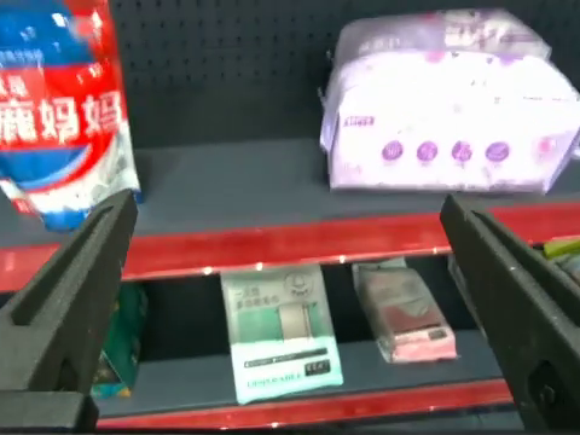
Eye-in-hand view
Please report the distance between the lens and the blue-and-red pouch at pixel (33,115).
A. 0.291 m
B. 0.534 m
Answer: A
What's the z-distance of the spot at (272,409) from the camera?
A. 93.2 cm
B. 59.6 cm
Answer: B
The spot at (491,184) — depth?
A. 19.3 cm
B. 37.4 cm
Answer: B
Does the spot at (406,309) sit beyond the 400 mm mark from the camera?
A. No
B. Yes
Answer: B
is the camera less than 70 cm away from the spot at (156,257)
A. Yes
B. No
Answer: A
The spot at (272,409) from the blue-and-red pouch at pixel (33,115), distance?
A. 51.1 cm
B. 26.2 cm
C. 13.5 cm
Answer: A
